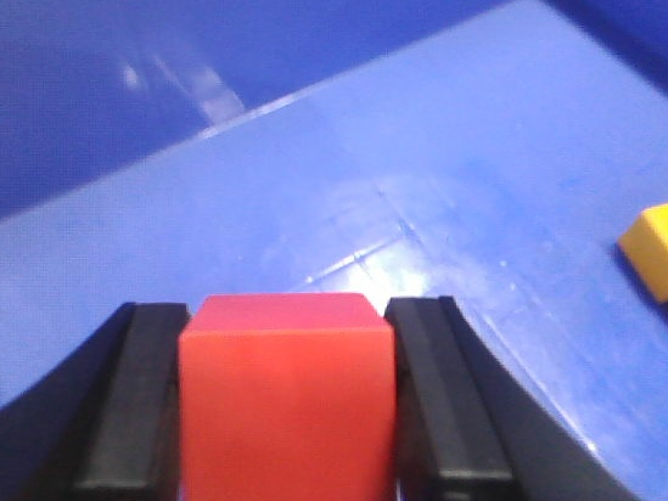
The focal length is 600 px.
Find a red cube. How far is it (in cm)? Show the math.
Pixel: (284, 392)
Endpoints: (180, 399), (396, 399)
Span in pixels = 396 - 180 = 216 px
True span ≈ 3.3 cm
Depth = focal length * true span / span in pixels = 600 * 3.3 / 216 = 9.2 cm
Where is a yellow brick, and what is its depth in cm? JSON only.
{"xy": [664, 249], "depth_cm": 26.6}
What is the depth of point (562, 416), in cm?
25.1
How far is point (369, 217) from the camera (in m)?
0.320
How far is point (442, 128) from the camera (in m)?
0.352
